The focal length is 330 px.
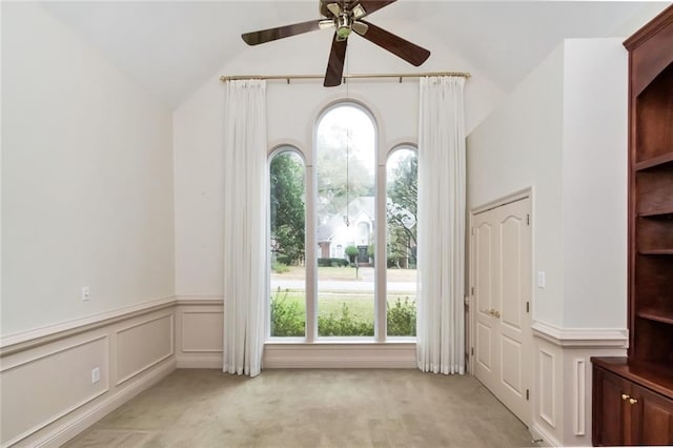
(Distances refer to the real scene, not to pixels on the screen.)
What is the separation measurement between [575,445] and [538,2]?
3.60m

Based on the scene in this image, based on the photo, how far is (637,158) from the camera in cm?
226

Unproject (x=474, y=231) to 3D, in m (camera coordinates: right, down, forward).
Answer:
(1.61, 0.09, 3.84)

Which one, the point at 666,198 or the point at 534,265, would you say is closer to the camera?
the point at 666,198

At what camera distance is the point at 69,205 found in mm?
2641

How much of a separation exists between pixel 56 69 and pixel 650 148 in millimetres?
4349

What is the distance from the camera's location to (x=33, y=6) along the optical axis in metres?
2.36

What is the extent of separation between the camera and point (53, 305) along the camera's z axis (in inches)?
97.2

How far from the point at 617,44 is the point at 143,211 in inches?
174

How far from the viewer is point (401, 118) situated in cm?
421

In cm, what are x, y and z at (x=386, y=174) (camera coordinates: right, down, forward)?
(64, -64, 424)

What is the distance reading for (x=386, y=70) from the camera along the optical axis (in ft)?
13.7

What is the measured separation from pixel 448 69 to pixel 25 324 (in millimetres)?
4792

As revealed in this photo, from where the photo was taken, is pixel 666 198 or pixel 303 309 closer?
pixel 666 198

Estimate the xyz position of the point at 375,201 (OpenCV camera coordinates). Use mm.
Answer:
(505, -290, 4230)

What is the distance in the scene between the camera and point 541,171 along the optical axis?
101 inches

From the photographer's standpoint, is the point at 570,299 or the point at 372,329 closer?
the point at 570,299

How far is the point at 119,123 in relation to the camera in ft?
10.6

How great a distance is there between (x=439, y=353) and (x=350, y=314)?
1.15 metres

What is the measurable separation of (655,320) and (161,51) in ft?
15.6

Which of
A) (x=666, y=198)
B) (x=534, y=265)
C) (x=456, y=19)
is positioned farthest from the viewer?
(x=456, y=19)

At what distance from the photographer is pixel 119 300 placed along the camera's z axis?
3182mm

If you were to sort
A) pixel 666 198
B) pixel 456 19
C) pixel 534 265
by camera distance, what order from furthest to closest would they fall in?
pixel 456 19
pixel 534 265
pixel 666 198
